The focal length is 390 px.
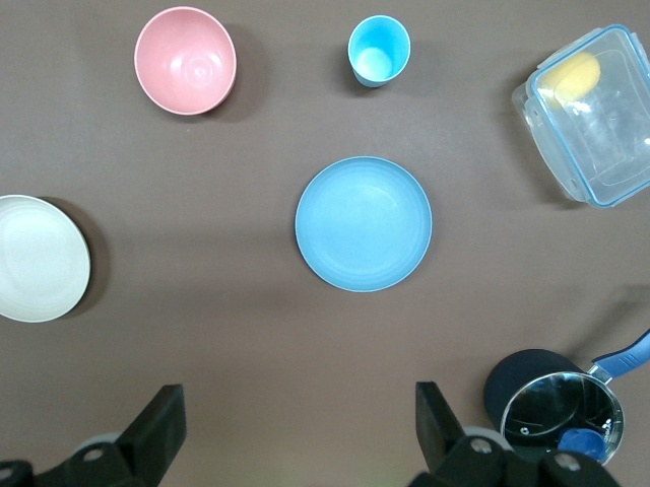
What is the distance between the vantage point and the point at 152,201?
598 millimetres

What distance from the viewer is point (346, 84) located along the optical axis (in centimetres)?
56.2

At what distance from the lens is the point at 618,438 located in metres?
0.565

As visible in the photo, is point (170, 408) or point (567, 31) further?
point (567, 31)

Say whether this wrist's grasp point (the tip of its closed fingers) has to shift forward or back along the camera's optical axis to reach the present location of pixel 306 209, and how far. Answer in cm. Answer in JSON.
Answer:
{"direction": "forward", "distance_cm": 42.4}

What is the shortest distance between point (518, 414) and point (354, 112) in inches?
19.96

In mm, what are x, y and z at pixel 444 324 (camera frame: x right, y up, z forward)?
(184, -125, 618)

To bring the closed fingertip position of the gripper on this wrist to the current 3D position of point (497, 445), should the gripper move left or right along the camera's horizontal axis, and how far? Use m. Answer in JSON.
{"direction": "right", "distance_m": 0.056}

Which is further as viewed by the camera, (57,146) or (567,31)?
(57,146)

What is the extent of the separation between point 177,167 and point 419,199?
366 millimetres

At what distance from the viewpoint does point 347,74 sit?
55.9 cm

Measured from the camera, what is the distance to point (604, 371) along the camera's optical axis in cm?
55.4

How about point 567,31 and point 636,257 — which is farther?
point 636,257

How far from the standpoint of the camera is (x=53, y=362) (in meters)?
0.644

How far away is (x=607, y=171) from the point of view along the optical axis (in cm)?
52.0

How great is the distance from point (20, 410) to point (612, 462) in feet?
3.270

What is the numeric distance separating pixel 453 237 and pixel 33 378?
28.46 inches

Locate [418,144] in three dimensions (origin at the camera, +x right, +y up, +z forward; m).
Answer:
(0.133, 0.147, 0.574)

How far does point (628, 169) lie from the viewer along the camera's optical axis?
52.0 centimetres

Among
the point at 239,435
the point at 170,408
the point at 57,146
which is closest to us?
the point at 170,408

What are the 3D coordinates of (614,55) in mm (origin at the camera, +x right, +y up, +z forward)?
(368, 243, 499)

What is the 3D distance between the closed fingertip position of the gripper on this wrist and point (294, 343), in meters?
0.478

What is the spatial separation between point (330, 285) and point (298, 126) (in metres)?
0.245

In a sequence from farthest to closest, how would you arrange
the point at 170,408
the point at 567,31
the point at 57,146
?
the point at 57,146 → the point at 567,31 → the point at 170,408

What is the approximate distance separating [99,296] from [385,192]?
48.1cm

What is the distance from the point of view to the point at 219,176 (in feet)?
1.933

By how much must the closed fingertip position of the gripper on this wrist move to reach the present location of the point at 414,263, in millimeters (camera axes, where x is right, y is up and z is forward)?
(142, 32, 428)
